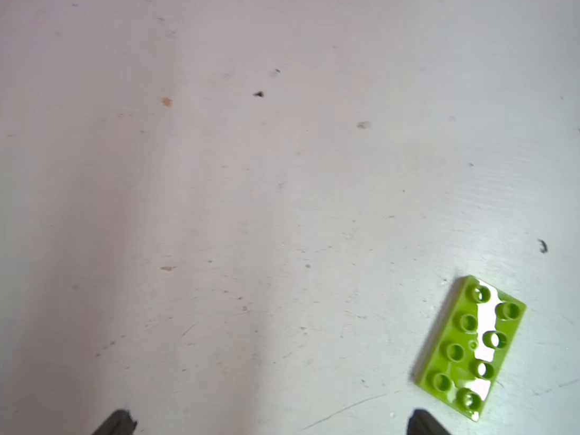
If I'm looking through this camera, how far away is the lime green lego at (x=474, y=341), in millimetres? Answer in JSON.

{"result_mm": 187}

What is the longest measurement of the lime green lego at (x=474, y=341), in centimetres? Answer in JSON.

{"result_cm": 6.2}

